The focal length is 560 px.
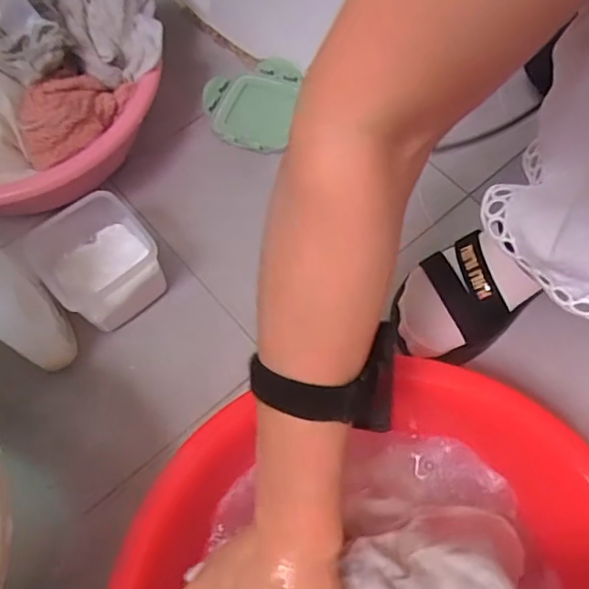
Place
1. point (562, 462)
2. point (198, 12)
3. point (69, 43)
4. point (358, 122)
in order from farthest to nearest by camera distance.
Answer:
point (198, 12) → point (69, 43) → point (562, 462) → point (358, 122)

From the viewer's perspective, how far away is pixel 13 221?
24.25 inches

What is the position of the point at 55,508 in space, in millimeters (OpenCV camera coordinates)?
(-211, 189, 493)

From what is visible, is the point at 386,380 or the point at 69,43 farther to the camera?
the point at 69,43

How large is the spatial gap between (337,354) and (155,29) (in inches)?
18.03

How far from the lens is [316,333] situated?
10.99 inches

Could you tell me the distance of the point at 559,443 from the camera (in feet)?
1.41

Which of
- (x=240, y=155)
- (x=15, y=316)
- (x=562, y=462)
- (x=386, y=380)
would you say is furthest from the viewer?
(x=240, y=155)

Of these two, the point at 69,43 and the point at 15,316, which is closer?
the point at 15,316

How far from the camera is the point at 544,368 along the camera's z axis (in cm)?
57.5

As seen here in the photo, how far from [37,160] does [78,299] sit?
141 mm

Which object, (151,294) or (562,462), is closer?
(562,462)

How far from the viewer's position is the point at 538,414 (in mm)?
434

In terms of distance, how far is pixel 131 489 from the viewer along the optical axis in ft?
1.71

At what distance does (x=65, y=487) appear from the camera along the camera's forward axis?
0.52 metres

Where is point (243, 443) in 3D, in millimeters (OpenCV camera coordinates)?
(-41, 120, 449)

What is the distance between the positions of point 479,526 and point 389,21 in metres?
0.39

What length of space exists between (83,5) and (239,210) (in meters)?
0.26

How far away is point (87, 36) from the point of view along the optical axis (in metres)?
0.56

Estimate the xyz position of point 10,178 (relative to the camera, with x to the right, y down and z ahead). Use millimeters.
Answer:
(-275, -112, 542)

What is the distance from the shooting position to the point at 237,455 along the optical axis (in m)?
0.45

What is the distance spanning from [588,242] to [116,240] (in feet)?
1.52

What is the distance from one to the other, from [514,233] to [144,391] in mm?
393
